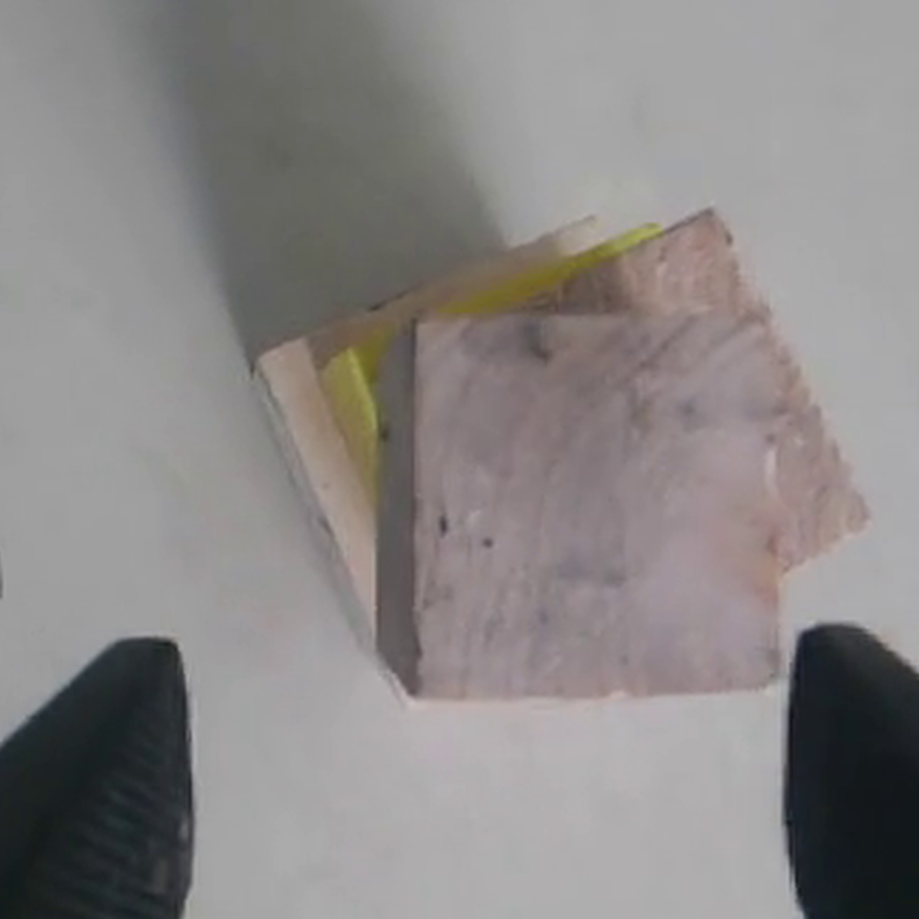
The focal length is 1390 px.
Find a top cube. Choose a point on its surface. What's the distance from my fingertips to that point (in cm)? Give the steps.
Where the fingertips would meet: at (491, 737), depth ≈ 12.0 cm
Top cube: at (590, 503), depth ≈ 14.4 cm
Forward = object depth - fingertip depth = 14.4 - 12.0 = 2.4 cm
Right of the fingertips ≈ 1.1 cm
Down from the fingertips ≈ -1.8 cm
Straight-line distance = sqrt(forward^2 + right^2 + down^2) = sqrt(2.4^2 + 1.1^2 + (-1.8)^2) = 3.2 cm
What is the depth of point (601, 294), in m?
0.188
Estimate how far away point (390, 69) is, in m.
0.380
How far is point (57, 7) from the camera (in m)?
0.367
